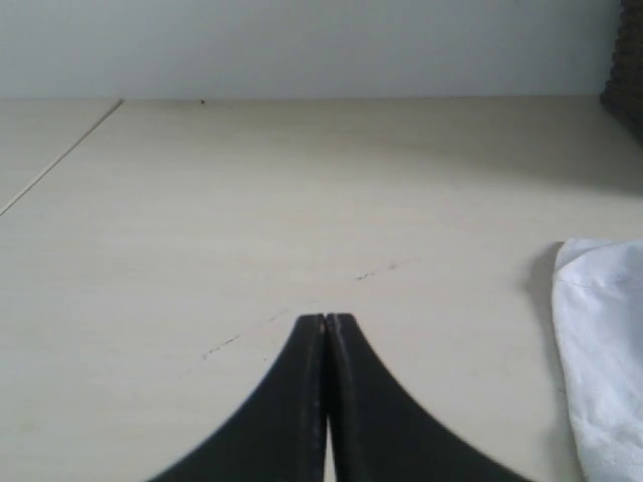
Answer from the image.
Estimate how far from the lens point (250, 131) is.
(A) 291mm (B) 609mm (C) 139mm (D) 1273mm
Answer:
(B) 609mm
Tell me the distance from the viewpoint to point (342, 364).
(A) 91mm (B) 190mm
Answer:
(A) 91mm
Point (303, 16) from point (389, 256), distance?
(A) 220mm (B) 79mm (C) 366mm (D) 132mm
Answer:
(C) 366mm
